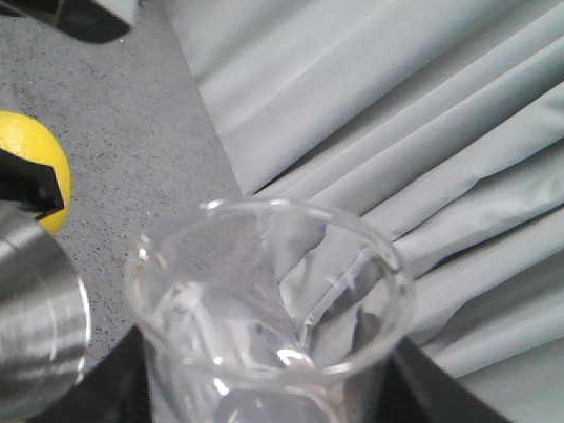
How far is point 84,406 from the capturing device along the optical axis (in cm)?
7.6

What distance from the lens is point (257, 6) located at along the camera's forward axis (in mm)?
703

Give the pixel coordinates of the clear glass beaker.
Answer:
[269,319]

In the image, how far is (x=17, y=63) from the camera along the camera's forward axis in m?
0.44

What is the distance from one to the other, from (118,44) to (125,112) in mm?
114

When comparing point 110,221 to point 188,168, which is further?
point 188,168

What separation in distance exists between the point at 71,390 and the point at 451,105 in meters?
0.53

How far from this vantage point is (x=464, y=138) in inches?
21.28

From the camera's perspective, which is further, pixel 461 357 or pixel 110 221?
pixel 461 357

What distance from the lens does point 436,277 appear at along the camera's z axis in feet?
1.73

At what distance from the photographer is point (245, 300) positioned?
15.3cm

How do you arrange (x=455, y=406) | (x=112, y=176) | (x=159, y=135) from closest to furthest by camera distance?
(x=455, y=406), (x=112, y=176), (x=159, y=135)

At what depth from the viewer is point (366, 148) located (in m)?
0.58

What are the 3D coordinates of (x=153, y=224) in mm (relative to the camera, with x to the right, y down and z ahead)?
(-120, 12, 480)

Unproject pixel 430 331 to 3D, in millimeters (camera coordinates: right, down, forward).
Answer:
(152, 123, 535)

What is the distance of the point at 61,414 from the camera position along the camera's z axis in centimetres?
7.5
